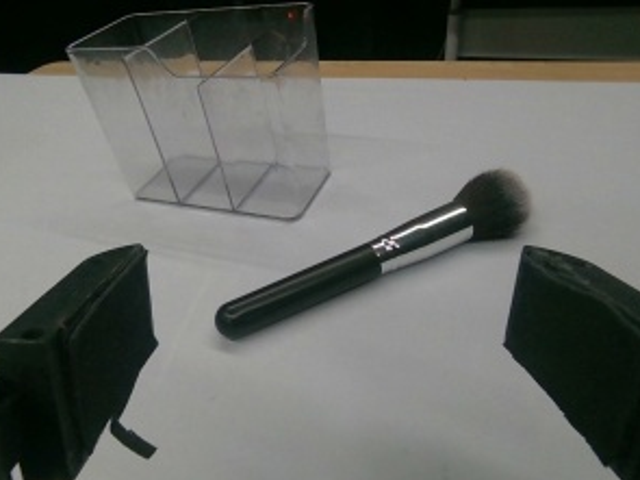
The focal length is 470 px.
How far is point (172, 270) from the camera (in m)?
0.260
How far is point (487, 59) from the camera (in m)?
1.576
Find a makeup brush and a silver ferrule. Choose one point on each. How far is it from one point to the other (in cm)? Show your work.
Makeup brush: pixel (487, 213), depth ≈ 22.6 cm
Silver ferrule: pixel (437, 231), depth ≈ 22.5 cm
Offset in the image plane ≈ 2.6 cm
Depth offset = 22.6 - 22.5 = 0.1 cm
Straight-line distance = √(offset in the image plane² + depth offset²) = √(2.6² + 0.1²) = 2.6 cm
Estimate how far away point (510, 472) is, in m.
0.158
